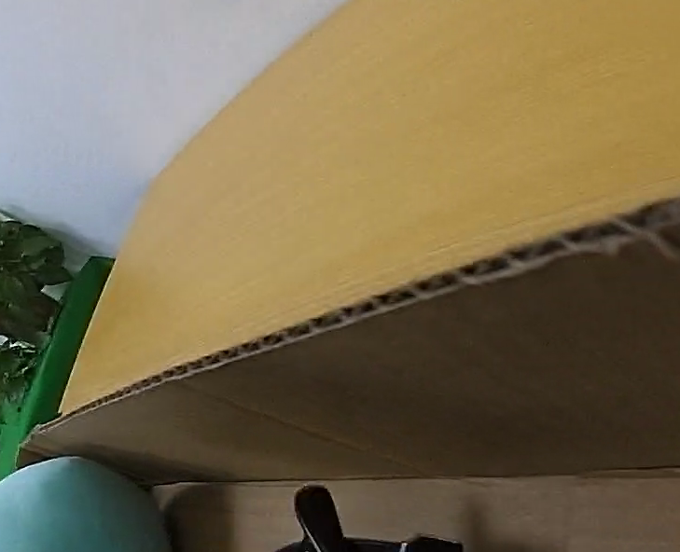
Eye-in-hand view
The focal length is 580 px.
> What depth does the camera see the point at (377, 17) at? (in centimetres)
44.4cm
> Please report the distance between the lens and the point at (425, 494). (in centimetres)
15.0cm
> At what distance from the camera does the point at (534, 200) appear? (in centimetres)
19.1cm
